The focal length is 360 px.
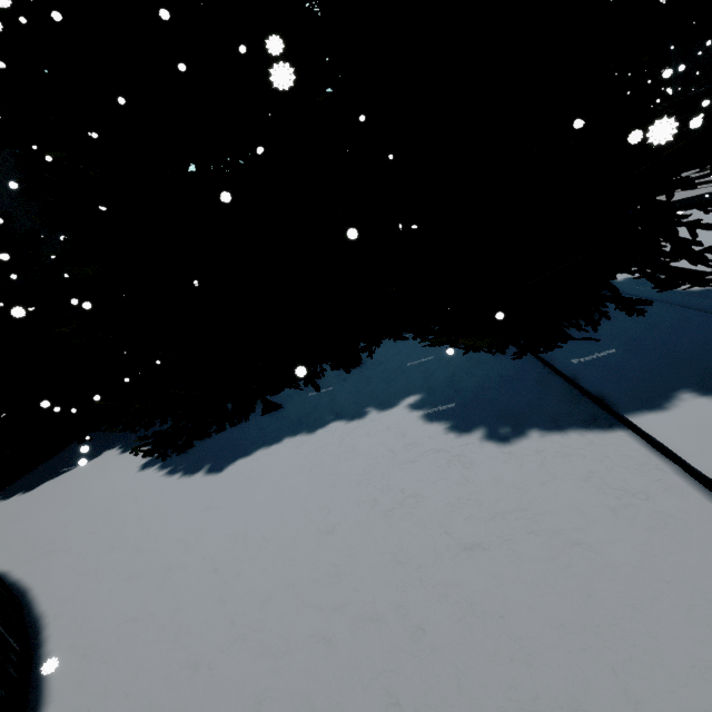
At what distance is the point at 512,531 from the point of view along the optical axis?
337 cm

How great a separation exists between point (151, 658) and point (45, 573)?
3514 mm

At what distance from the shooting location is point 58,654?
3.88 meters

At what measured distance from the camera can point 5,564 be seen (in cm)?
619

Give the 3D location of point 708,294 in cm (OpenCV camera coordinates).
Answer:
(648, -114, 655)

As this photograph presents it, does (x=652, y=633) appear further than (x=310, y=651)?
No

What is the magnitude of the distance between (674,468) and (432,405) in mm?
3290

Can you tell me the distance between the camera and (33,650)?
13.4 feet

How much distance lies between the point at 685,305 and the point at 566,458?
433cm

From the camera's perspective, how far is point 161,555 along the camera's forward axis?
489 cm

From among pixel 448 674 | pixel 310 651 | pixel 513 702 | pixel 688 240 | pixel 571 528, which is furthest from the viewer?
pixel 688 240

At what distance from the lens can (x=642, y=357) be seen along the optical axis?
16.6ft

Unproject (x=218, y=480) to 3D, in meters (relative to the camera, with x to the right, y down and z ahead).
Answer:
(-2.46, 2.22, 6.37)

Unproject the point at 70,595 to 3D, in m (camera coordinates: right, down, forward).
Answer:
(-3.81, 3.20, 4.75)

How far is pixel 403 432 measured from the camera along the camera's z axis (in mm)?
5699

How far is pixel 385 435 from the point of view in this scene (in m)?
5.80

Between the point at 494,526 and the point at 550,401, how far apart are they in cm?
241

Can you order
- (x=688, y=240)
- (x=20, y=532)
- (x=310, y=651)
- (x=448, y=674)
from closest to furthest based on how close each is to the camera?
(x=448, y=674) → (x=310, y=651) → (x=688, y=240) → (x=20, y=532)

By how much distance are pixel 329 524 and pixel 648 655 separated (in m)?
2.99

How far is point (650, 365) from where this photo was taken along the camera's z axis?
15.8 ft

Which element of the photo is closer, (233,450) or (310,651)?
(310,651)

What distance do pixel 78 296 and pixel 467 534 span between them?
1006 cm

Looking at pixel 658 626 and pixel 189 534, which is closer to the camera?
pixel 658 626
